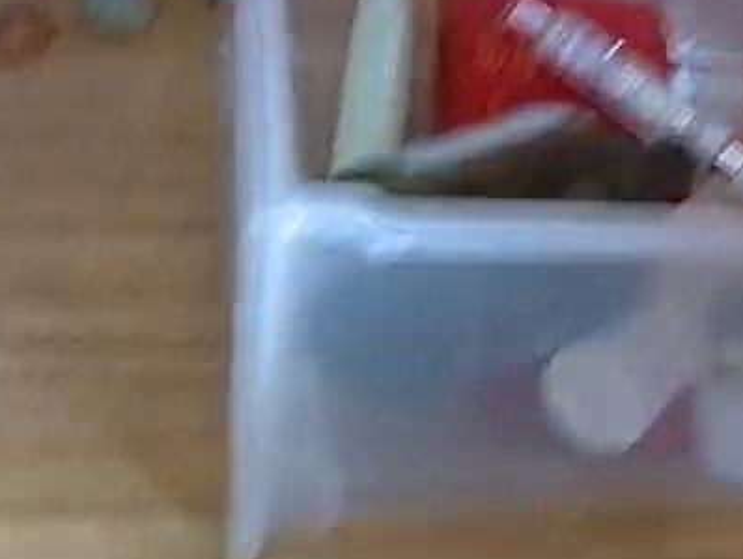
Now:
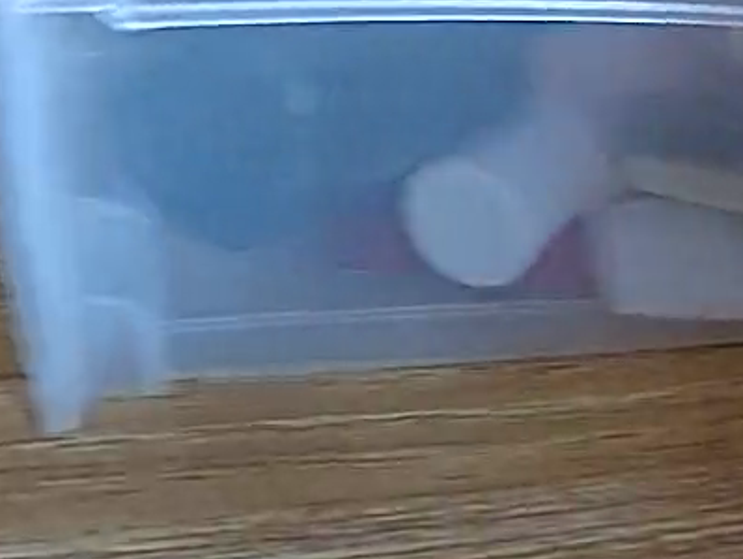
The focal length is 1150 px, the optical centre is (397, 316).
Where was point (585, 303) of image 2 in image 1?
[686, 466]
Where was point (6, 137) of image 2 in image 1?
[255, 324]
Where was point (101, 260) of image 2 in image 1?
[301, 423]
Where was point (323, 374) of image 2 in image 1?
[466, 520]
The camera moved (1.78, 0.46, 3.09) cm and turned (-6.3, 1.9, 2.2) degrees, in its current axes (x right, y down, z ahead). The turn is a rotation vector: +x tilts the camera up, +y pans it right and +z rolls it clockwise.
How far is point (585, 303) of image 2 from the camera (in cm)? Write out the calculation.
In image 1: (686, 466)
Lens distortion: too large to triangulate
Depth ≈ 17.1 cm
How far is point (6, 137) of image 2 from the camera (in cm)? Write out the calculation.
In image 1: (255, 324)
Lens distortion: too large to triangulate
Depth ≈ 11.5 cm
